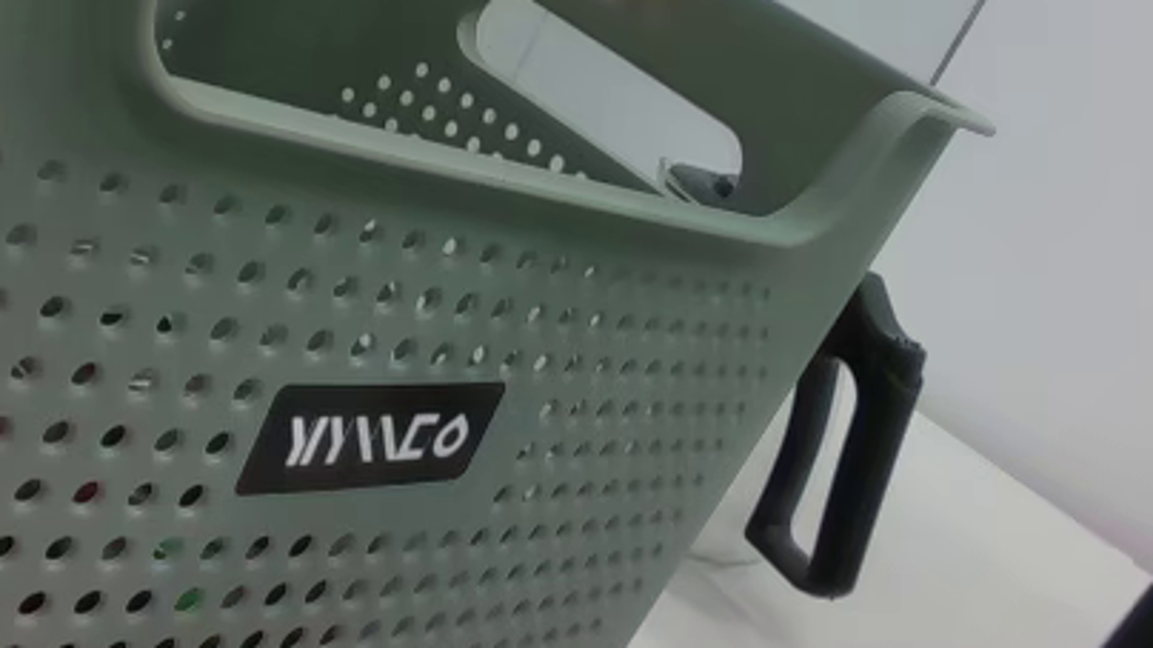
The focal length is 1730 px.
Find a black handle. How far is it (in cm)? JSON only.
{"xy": [866, 343], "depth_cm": 57.4}
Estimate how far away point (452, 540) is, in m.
0.341
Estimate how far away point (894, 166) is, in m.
0.385
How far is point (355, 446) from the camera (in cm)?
30.4
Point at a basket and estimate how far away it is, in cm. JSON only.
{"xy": [98, 429], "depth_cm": 26.3}
